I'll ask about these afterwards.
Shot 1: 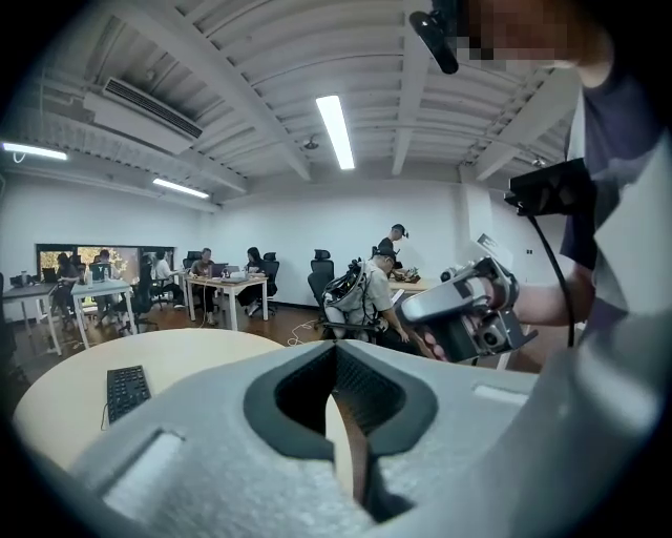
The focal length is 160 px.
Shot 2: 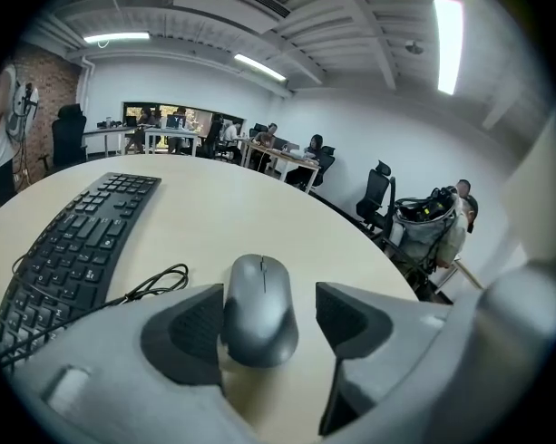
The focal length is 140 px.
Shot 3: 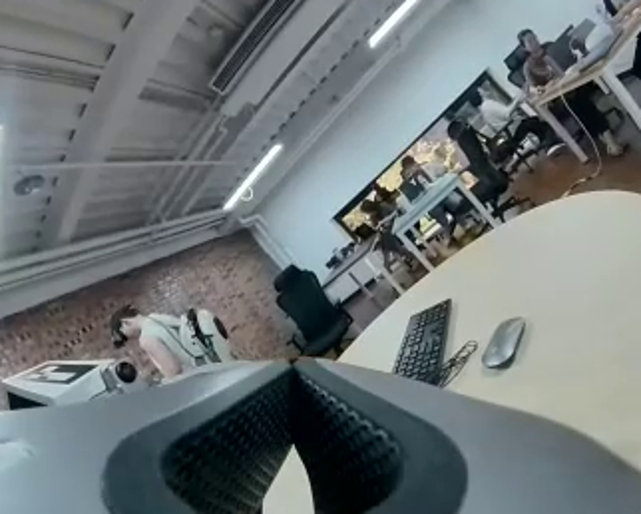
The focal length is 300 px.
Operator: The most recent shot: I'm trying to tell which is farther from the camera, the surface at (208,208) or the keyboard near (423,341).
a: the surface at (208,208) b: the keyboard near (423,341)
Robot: a
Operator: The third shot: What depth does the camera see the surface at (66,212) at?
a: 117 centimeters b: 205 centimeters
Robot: b
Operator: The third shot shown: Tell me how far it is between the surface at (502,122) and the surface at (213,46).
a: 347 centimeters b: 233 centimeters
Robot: a
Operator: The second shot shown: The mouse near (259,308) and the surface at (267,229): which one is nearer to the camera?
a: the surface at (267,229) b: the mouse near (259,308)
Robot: b
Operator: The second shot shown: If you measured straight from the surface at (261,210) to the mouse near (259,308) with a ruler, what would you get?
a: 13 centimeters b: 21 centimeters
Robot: b
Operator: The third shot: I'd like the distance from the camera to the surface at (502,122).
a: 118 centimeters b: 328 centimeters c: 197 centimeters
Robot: b
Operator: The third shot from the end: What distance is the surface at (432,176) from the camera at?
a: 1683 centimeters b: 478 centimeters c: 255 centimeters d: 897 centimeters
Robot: c
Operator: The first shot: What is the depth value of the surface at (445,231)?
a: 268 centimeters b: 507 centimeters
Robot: a
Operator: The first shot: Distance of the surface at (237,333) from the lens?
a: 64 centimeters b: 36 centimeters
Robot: a
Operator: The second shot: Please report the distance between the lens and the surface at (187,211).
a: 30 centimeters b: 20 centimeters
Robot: b
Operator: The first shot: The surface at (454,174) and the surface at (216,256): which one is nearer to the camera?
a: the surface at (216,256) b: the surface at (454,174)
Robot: b
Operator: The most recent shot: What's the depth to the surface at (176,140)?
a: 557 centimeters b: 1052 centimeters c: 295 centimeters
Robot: c
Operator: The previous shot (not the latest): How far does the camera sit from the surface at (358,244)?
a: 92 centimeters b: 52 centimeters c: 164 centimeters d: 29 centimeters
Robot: d
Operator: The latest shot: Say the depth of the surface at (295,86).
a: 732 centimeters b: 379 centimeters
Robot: b
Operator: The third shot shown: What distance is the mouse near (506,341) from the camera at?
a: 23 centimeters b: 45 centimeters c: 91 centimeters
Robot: b
